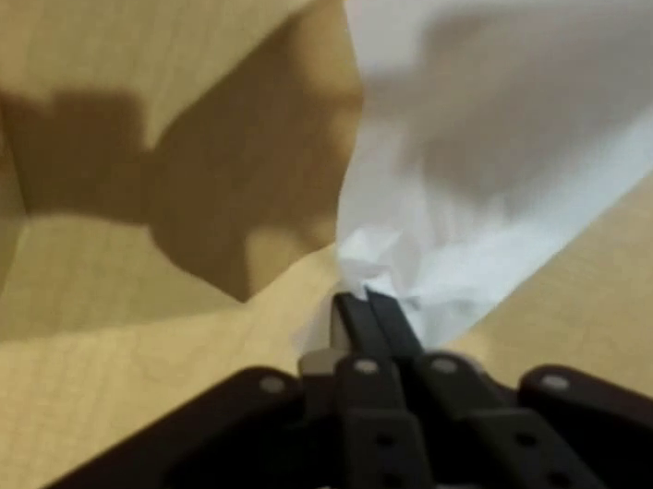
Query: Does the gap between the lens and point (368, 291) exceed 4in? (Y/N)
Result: Y
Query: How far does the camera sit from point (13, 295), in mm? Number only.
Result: 231
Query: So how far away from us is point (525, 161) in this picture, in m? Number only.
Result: 0.159
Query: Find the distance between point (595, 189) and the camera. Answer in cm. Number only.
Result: 16.0
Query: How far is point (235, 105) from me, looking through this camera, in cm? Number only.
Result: 22.5
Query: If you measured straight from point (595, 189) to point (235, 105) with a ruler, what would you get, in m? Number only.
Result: 0.116
